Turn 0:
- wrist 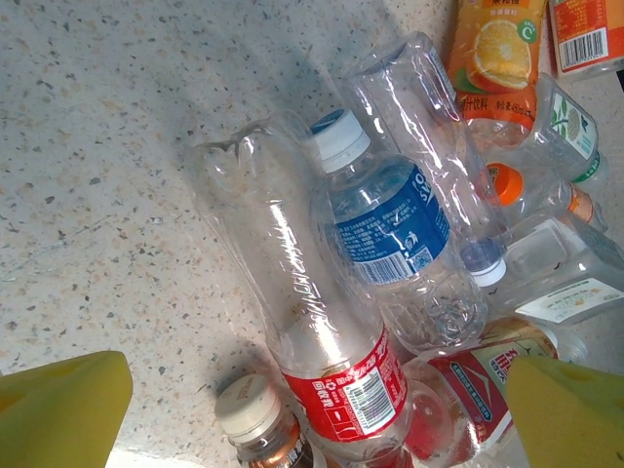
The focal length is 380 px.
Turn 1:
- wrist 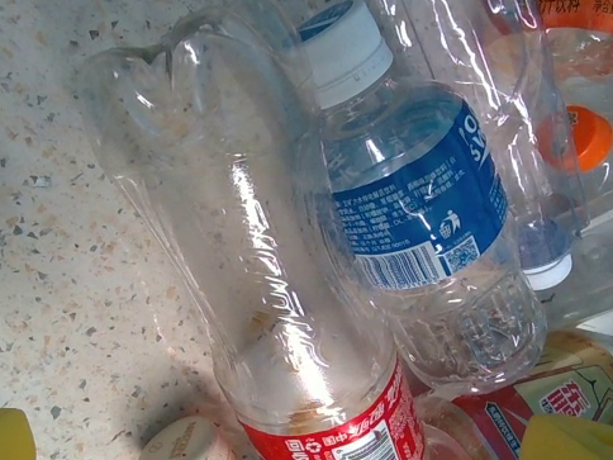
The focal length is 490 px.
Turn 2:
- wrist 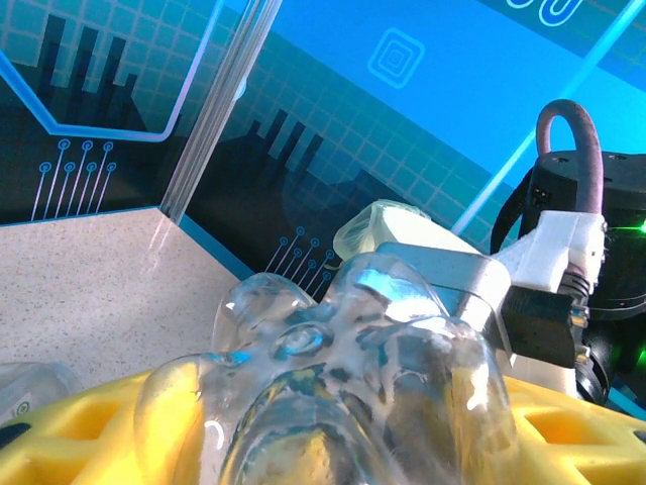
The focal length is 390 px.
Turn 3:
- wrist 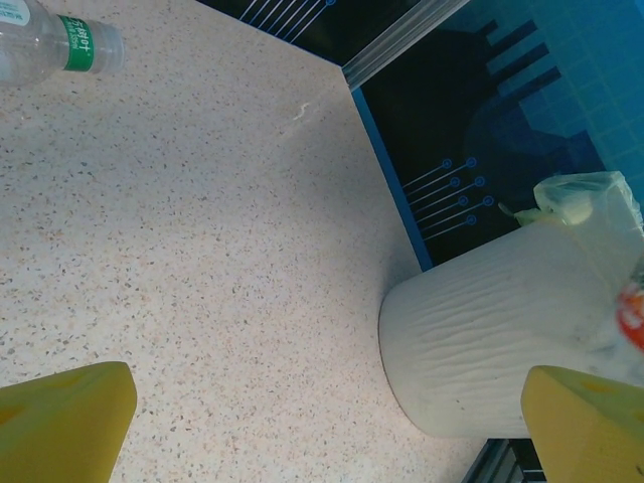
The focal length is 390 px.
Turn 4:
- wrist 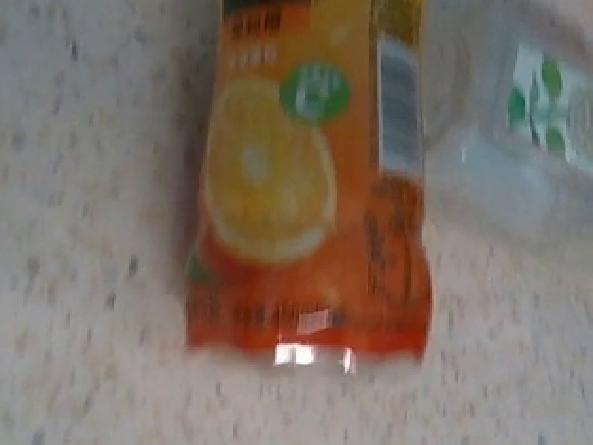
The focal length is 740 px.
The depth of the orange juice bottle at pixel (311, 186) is 17.3 centimetres.
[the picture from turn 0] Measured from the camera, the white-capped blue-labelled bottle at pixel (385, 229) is 19.0 centimetres away.
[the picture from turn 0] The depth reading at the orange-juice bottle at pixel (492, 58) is 24.2 centimetres.
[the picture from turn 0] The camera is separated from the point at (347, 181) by 19.0 centimetres.
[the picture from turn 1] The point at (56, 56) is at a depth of 13.8 centimetres.
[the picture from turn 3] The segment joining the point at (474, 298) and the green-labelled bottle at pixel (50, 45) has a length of 44.8 centimetres.
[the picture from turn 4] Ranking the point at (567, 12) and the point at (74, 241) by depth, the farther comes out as the point at (567, 12).
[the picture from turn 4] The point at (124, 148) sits 21.0 centimetres from the camera.
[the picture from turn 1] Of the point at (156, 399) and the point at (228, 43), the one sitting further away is the point at (156, 399).
